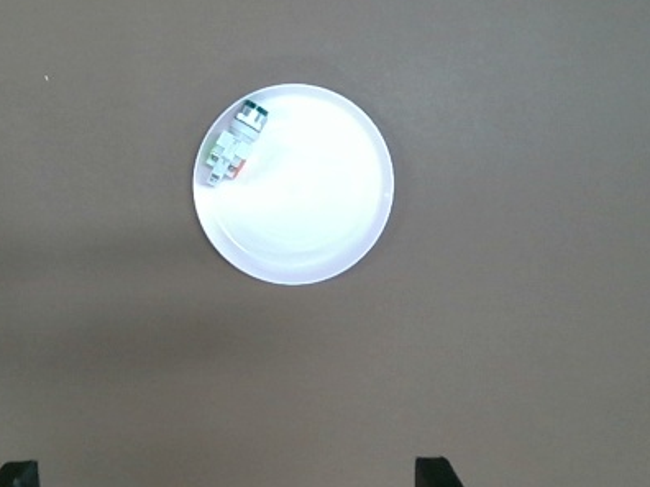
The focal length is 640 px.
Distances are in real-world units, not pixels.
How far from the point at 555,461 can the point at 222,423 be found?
333 millimetres

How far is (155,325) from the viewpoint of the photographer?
2.003 ft

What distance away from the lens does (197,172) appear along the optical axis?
579 mm

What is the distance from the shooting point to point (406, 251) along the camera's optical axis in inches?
24.18

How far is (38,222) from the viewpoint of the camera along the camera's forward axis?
59.2 centimetres

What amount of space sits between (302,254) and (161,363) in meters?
0.176

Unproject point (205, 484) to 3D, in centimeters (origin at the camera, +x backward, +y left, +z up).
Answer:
(-63.4, 12.1, -24.4)

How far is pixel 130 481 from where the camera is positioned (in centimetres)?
62.9

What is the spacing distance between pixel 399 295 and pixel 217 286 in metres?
0.175

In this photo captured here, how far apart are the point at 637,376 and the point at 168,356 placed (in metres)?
0.458

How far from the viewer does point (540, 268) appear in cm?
62.3

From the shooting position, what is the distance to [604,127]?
60.9 centimetres

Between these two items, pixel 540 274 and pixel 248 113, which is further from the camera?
pixel 540 274

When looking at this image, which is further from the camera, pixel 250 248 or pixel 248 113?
pixel 250 248

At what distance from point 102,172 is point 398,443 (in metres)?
0.392

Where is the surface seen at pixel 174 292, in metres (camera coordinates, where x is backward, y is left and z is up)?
(-0.608, 0.146, -0.048)

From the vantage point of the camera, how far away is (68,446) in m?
0.621

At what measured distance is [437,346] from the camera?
62.8cm

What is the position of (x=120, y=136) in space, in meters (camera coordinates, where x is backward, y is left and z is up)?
(-0.586, 0.193, 0.101)

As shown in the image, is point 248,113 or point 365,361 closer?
point 248,113

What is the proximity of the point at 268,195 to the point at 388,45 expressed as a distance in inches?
6.97
